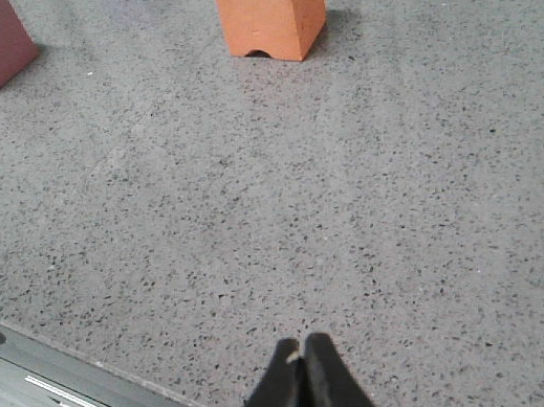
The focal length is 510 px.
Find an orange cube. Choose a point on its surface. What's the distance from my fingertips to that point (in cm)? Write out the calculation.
Where the fingertips would meet: pixel (312, 375), depth ≈ 11.7 cm
Orange cube: pixel (278, 26), depth ≈ 37.5 cm
Forward = object depth − fingertip depth = 37.5 − 11.7 = 25.8 cm
Right of the fingertips ≈ -2.3 cm
Down from the fingertips ≈ -18.4 cm
Total distance = √(forward² + right² + down²) = √(25.8² + (-2.3)² + (-18.4)²) = 31.8 cm
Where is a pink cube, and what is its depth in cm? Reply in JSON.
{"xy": [3, 48], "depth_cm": 41.7}
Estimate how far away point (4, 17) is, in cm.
41.2
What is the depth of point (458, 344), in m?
0.22
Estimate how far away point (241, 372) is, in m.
0.23
